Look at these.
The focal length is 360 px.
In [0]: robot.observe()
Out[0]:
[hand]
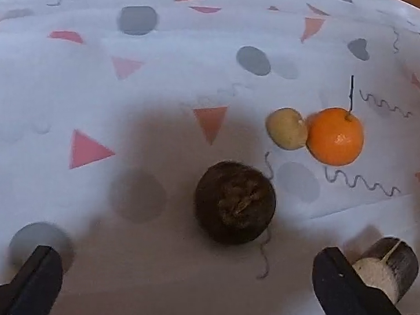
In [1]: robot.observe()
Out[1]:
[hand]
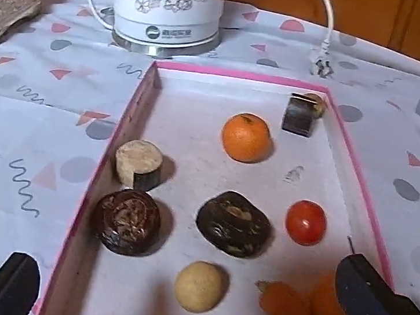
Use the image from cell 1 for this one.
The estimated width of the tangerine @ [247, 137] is 1.6 inches.
